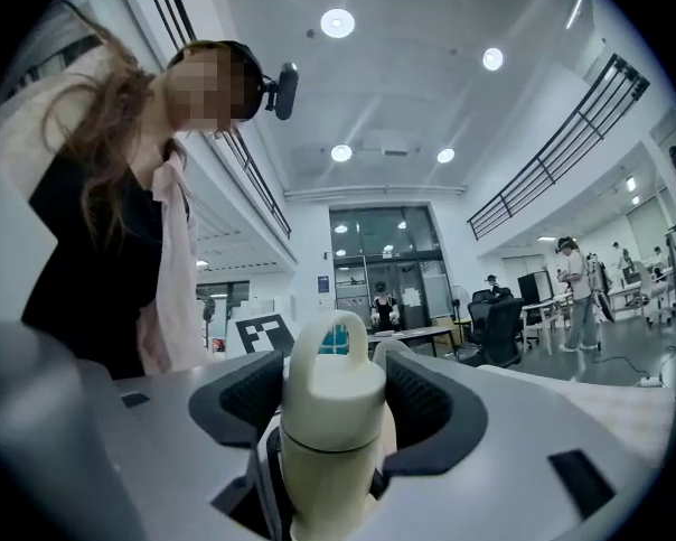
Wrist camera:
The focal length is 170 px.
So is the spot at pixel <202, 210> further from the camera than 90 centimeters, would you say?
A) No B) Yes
B
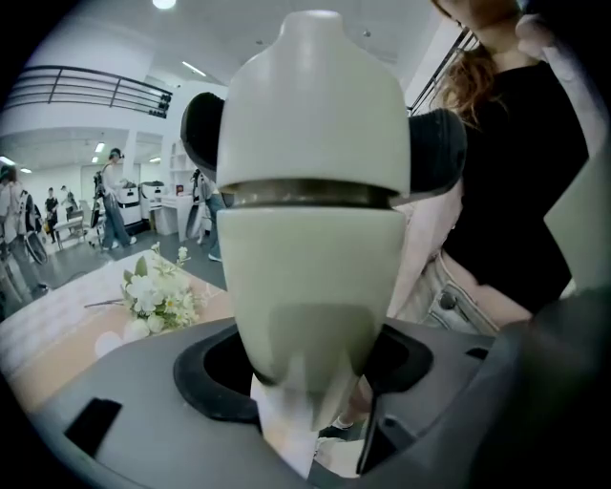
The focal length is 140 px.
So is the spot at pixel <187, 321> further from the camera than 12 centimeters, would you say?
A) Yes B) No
A
